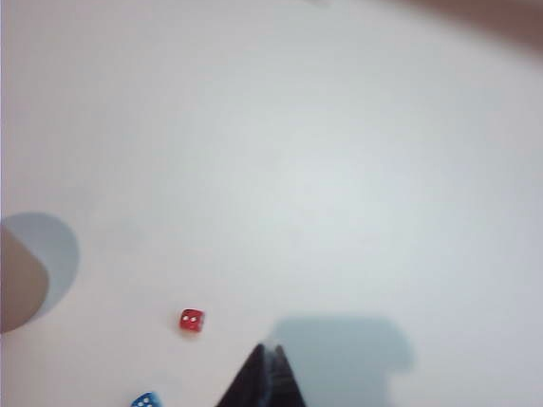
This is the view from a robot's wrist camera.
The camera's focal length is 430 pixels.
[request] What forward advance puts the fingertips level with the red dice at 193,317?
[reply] 12.1 centimetres
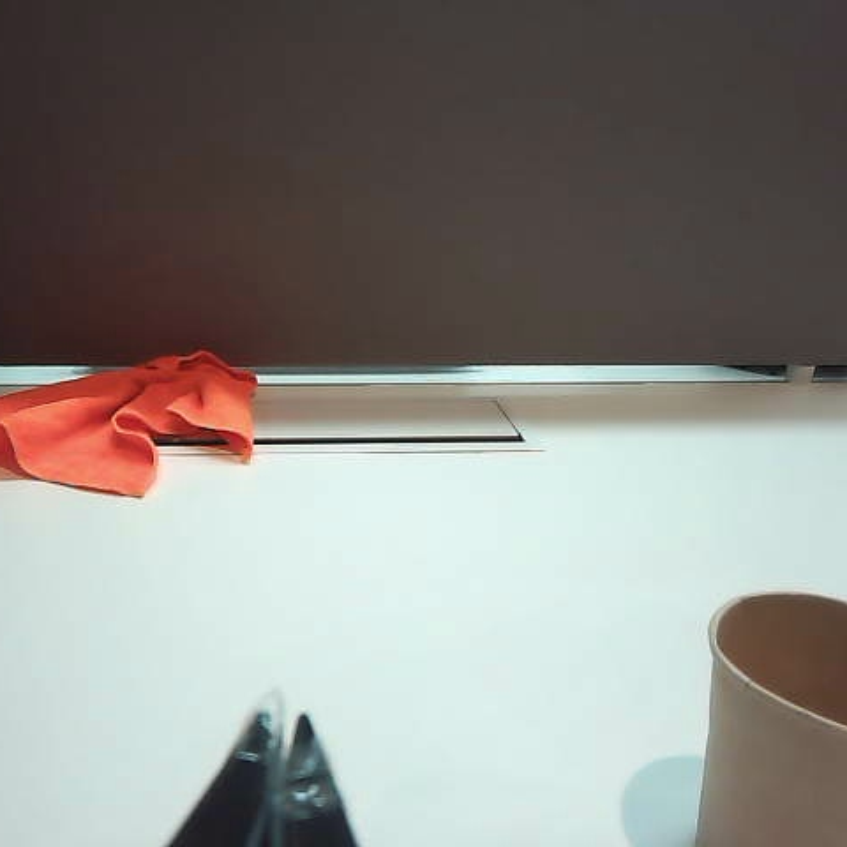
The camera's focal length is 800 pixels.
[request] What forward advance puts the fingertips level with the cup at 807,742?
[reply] 9.5 centimetres
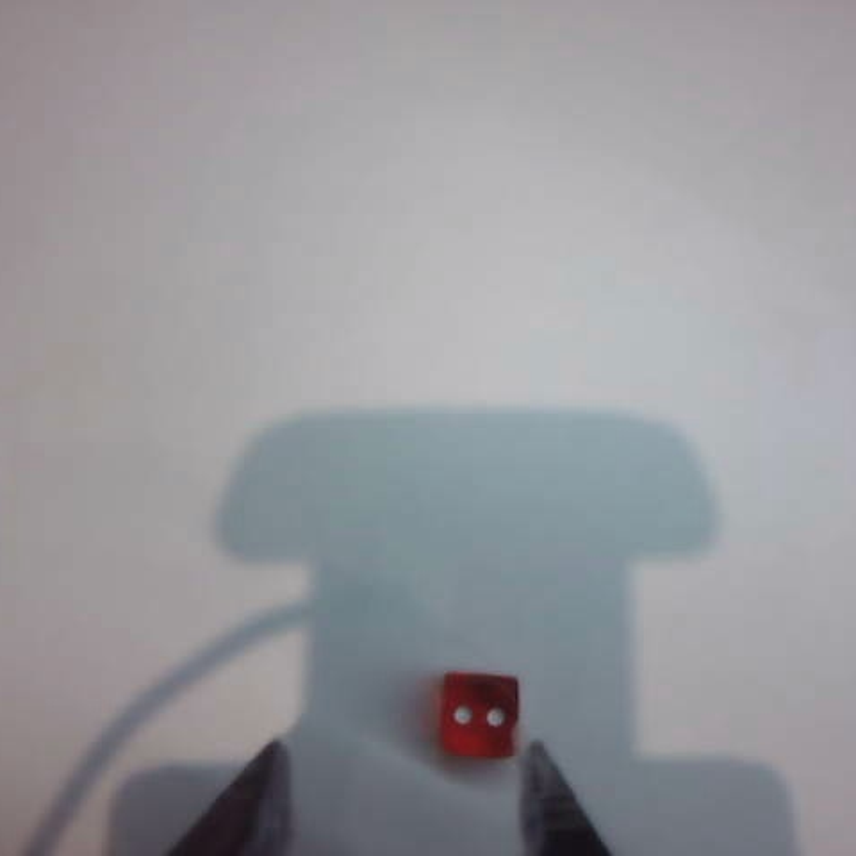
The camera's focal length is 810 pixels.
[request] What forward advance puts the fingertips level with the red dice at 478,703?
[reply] 2.4 centimetres
